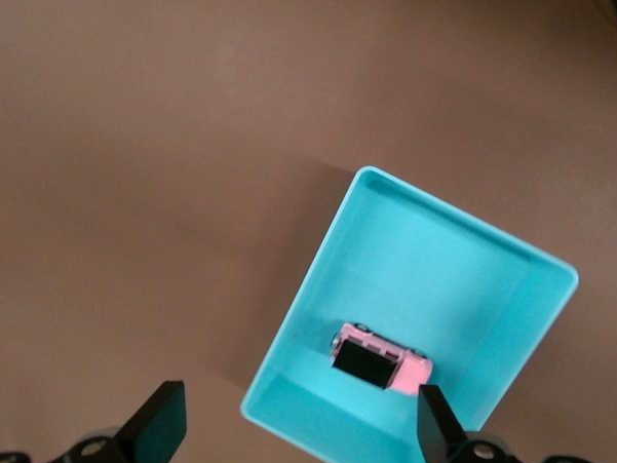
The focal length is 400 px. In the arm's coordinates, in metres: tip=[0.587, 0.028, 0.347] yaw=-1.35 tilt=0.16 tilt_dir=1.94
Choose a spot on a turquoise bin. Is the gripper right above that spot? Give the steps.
Turquoise bin: pixel (407, 266)
Going straight down, the gripper lands at: (363, 256)
Offset right in the picture ≈ 0.055 m
Offset up in the picture ≈ -0.011 m
Picture right, in the arm's axes = (cos(yaw), sin(yaw)) = (cos(-1.35), sin(-1.35)) = (0.219, -0.976)
Picture up, in the arm's axes = (-sin(yaw), cos(yaw)) = (0.976, 0.219)
Move = offset right × picture right + offset up × picture up = 0.055 × (0.219, -0.976) + (-0.011) × (0.976, 0.219) = (0.001, -0.056) m
Target = tip + move = (0.587, 0.028) + (0.001, -0.056) = (0.588, -0.028) m
Distance to move = √(0.001² + (-0.056)²) = 0.056 m
Lined up (within 0.02 m)? 0.056 ≥ 0.02, so no
